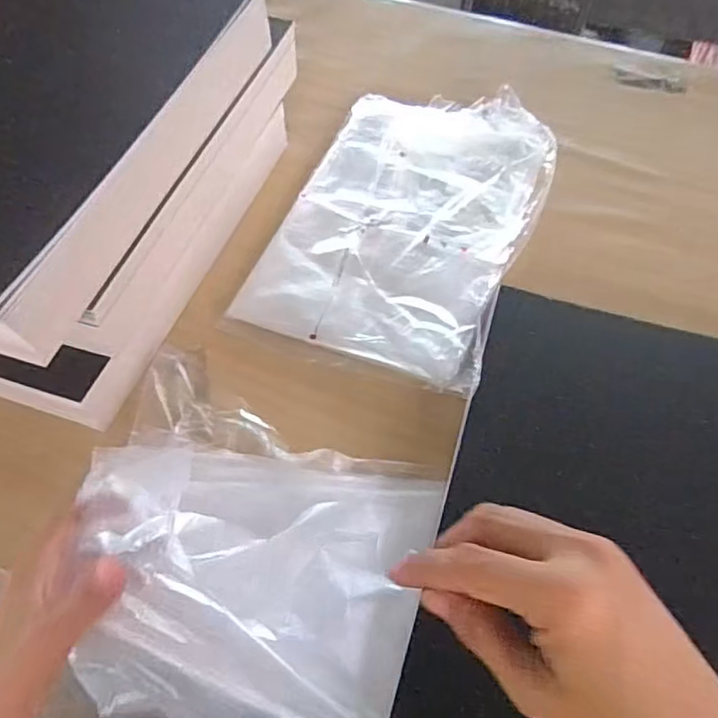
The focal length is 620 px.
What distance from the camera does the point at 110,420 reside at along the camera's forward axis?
512mm

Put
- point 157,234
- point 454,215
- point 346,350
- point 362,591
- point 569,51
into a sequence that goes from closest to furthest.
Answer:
point 362,591 < point 157,234 < point 346,350 < point 454,215 < point 569,51

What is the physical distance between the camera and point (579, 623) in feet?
0.721

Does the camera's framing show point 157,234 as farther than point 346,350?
No

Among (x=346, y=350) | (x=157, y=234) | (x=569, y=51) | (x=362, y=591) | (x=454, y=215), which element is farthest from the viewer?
(x=569, y=51)

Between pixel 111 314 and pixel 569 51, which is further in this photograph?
pixel 569 51

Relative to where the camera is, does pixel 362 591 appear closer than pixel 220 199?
Yes

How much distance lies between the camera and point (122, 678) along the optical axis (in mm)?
376

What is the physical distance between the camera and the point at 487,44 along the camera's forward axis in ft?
2.655

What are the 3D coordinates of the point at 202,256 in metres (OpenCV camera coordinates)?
(-0.146, -0.096, 0.582)

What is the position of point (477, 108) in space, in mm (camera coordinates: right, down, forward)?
(133, -281, 696)

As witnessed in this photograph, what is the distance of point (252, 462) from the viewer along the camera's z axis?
48.2cm

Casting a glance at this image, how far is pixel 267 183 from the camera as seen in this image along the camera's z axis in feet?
2.232

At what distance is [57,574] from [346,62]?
718 mm

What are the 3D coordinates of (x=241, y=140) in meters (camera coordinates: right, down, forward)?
(-0.110, -0.205, 0.584)

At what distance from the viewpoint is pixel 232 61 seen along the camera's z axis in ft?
1.741

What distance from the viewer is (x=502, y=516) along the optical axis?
268mm

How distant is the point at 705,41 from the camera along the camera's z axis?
2.381 meters

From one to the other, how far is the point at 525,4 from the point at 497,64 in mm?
1932

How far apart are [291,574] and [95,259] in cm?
25.2

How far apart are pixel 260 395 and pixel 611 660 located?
36.0 centimetres

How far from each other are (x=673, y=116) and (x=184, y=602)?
74.4 centimetres

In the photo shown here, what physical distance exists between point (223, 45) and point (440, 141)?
26.5 cm
